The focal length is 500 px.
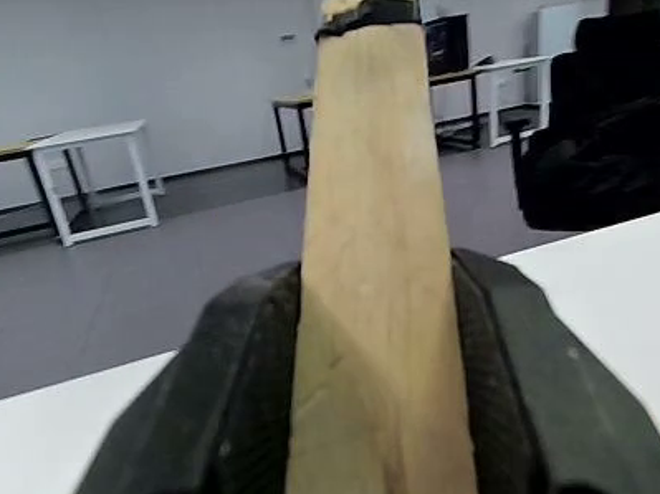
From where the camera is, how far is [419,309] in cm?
8.5

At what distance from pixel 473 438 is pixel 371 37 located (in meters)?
0.090

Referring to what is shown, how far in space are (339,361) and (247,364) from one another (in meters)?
0.020

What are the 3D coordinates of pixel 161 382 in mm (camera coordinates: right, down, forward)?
(-21, 17, 64)

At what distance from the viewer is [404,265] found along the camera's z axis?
9.0cm

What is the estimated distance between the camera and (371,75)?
113 mm

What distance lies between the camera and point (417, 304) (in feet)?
0.282

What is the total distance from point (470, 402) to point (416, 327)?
0.015m

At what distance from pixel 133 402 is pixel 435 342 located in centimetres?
4.6

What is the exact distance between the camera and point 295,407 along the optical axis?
0.264 ft

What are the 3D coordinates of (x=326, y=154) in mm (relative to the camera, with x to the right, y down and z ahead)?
(-1, -20, 106)

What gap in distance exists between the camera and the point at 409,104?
0.357ft

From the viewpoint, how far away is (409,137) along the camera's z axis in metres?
0.105

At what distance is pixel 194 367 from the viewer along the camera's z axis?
0.214 ft

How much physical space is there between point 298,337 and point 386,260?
21mm

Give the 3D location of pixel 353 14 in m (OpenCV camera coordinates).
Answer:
(0.006, -0.056, 0.120)

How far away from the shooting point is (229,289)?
0.268ft

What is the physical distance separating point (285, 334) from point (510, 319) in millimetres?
35
